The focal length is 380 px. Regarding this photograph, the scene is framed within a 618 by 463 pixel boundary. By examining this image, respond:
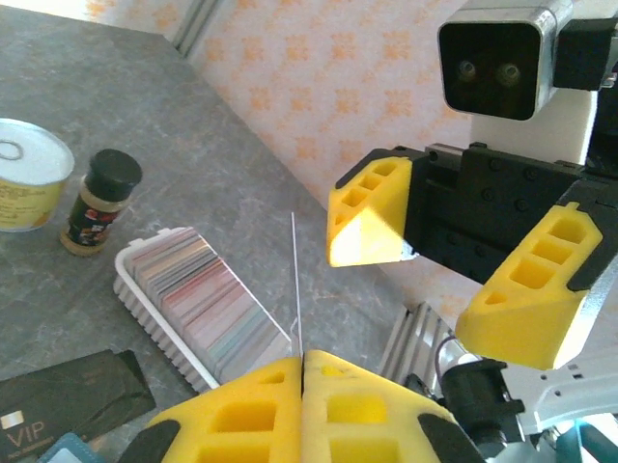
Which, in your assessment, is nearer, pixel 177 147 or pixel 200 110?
pixel 177 147

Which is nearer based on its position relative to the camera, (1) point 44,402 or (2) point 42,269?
(1) point 44,402

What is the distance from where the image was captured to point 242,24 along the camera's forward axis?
0.746 metres

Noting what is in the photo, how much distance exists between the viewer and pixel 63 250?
34.7cm

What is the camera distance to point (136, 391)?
0.312 m

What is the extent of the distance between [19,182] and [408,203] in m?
0.293

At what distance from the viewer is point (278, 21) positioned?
2.345 ft

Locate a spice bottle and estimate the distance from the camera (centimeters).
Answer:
(101, 198), 30.8 centimeters

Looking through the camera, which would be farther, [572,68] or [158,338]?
[158,338]

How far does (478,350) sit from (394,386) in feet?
0.217

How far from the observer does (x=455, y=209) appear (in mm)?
197

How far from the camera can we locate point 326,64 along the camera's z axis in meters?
0.701

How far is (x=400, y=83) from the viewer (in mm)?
659

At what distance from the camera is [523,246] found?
13.1cm

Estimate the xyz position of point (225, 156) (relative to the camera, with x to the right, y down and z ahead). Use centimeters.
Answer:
(-12.9, -12.4, 62.2)

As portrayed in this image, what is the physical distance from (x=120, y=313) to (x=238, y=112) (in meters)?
0.571

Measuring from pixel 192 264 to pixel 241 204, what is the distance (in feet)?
0.705

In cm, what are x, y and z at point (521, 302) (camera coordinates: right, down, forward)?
(6.7, 2.2, 11.7)
